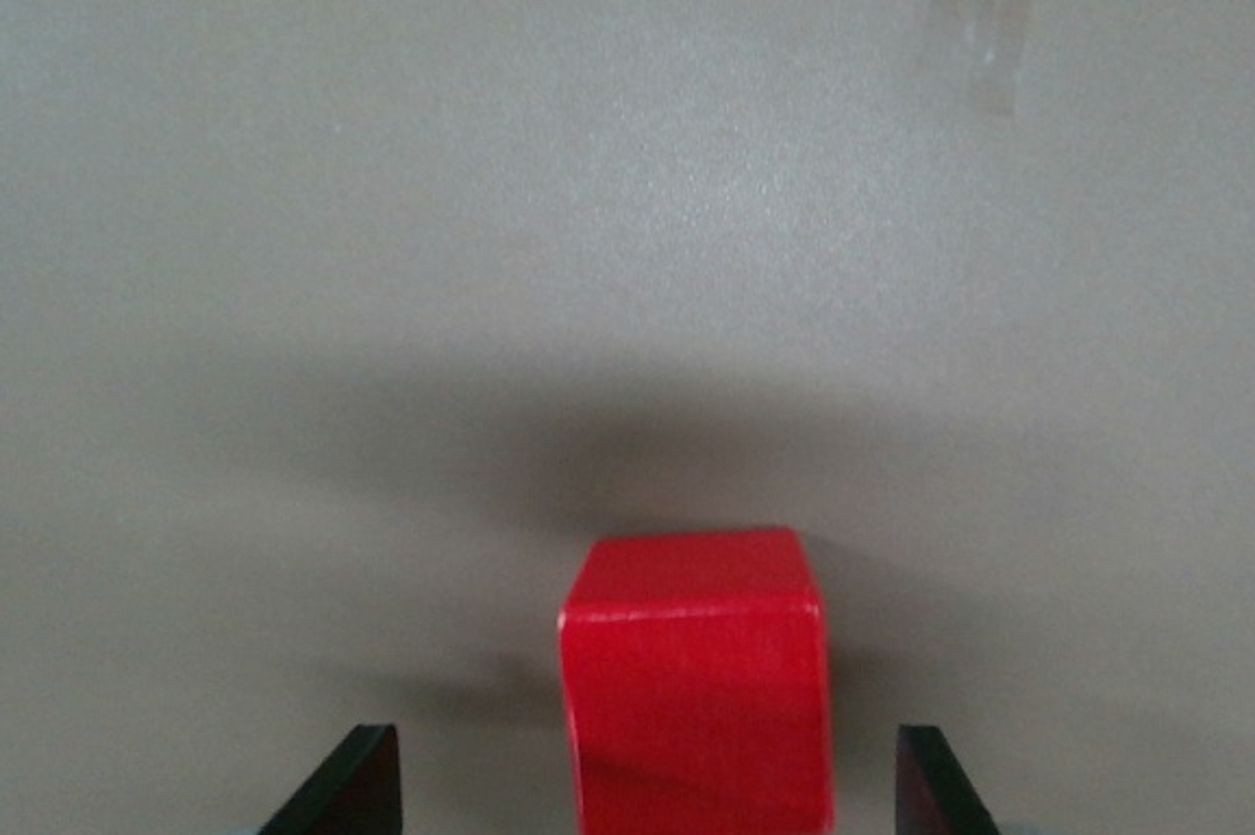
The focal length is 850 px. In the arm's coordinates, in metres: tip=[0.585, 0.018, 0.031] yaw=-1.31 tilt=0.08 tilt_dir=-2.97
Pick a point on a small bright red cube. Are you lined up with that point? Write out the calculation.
Small bright red cube: pixel (697, 686)
Spot straight below the gripper: (649, 745)
Gap right in the image ≈ 0.010 m
Gap up in the image ≈ 0.016 m
Image right, in the arm's axes = (cos(yaw), sin(yaw)) = (cos(-1.31), sin(-1.31)) = (0.258, -0.966)
Image up, in the arm's axes = (-sin(yaw), cos(yaw)) = (0.966, 0.258)
Move = gap right · image right + gap up · image up = 0.010 · (0.258, -0.966) + 0.016 · (0.966, 0.258) = (0.018, -0.006) m
Target = tip + move = (0.585, 0.018) + (0.018, -0.006) = (0.603, 0.012) m
Length of the move = √(0.018² + (-0.006)²) = 0.019 m
Lined up (within 0.02 m)? 0.019 < 0.02, so yes
